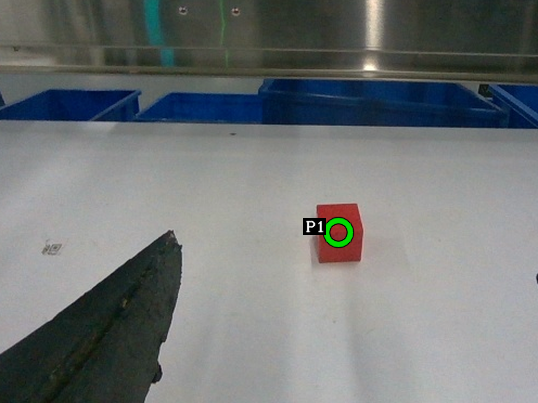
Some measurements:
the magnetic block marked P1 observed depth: 34.9 cm
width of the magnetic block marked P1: 3.7 cm
